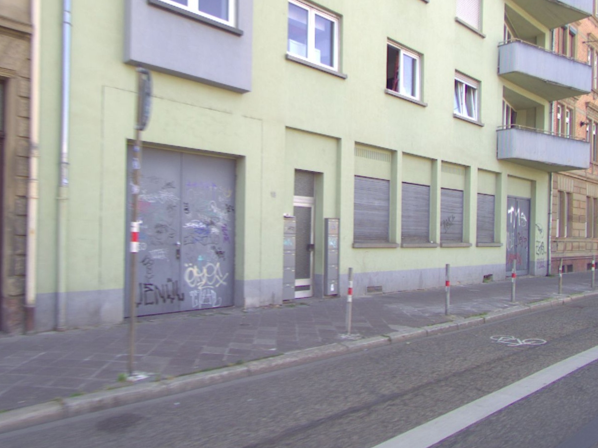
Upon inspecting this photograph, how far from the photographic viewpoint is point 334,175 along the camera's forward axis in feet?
37.0

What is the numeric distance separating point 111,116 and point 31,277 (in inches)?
103

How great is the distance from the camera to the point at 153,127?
7.82 meters

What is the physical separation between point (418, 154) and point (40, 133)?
1013 centimetres

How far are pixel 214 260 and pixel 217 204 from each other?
102 centimetres

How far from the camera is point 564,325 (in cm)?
914

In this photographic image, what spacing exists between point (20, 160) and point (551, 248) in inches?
785

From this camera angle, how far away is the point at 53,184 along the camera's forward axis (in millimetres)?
6662

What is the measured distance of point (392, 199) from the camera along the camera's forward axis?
13070 millimetres

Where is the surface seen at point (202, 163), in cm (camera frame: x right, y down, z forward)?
(-177, -106, 885)

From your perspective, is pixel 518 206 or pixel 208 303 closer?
pixel 208 303

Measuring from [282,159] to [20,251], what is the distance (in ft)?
17.2

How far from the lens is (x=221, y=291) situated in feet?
30.2

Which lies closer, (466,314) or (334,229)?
(466,314)

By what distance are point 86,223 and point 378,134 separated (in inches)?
302

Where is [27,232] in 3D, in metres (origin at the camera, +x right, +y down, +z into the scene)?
(-3.69, 0.11, 6.31)

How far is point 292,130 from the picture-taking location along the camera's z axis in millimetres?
10301

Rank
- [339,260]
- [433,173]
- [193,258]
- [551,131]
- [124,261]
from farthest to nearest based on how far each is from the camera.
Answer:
1. [551,131]
2. [433,173]
3. [339,260]
4. [193,258]
5. [124,261]

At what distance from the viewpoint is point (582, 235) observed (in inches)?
929

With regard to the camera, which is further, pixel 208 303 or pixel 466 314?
pixel 466 314

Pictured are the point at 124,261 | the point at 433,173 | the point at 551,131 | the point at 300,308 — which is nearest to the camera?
the point at 124,261

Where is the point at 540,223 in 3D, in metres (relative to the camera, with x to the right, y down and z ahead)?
(9.07, -0.03, 19.87)

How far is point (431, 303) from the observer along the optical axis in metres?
10.7
